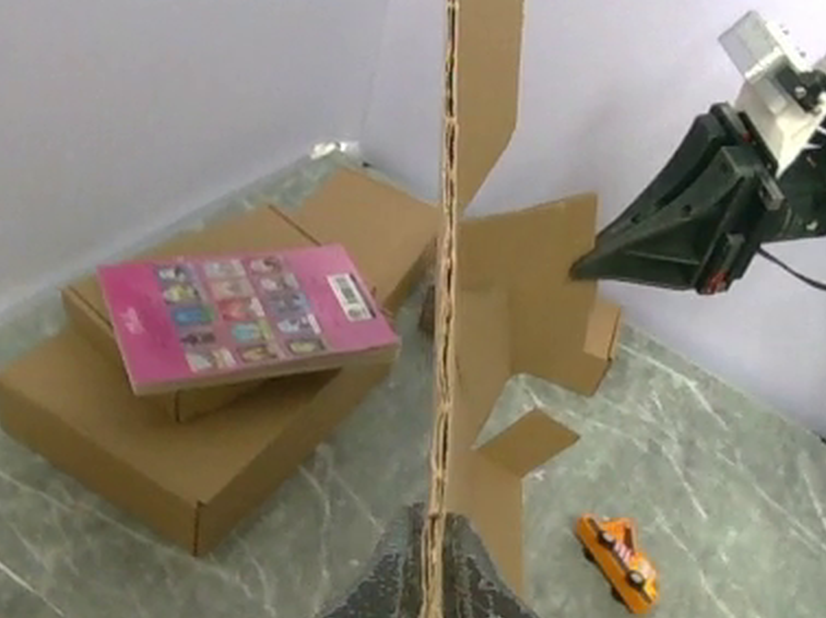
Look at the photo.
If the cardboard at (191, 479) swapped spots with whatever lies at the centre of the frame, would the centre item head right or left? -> left
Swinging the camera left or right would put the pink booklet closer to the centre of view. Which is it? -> left
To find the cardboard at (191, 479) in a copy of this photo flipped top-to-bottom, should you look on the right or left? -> left
